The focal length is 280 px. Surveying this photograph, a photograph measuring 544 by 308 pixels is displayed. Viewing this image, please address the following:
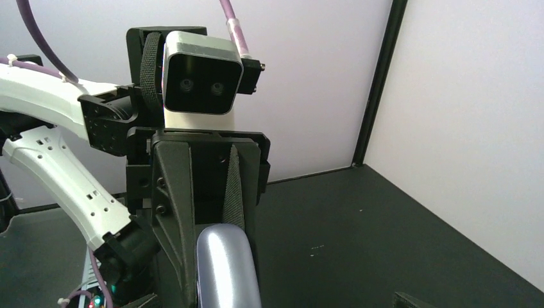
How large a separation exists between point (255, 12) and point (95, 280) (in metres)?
0.646

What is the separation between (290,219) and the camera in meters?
0.694

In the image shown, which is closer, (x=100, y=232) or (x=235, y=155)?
(x=235, y=155)

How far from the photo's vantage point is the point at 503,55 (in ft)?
1.922

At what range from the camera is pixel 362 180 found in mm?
889

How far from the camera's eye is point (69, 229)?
0.608 m

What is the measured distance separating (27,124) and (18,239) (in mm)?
336

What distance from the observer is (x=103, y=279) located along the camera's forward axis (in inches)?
16.15

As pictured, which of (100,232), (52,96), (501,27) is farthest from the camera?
(501,27)

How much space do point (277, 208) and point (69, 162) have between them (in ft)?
1.546

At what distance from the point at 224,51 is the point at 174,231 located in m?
0.112

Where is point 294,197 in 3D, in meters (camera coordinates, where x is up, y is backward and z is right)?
(-0.119, -0.780, 0.073)

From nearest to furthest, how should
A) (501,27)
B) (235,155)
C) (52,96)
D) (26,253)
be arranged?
(235,155) → (52,96) → (26,253) → (501,27)

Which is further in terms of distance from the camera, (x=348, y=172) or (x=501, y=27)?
(x=348, y=172)

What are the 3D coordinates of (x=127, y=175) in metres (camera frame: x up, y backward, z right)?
(-0.014, -0.183, -0.093)

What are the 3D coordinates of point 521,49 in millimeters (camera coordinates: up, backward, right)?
(215, -558, 513)

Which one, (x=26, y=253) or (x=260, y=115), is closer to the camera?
(x=26, y=253)

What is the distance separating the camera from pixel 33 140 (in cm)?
38.9

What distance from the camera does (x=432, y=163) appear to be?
0.767 metres

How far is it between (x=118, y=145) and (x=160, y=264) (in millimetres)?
367

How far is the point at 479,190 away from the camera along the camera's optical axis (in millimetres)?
663

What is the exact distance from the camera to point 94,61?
0.579m

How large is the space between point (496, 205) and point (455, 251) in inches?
5.58
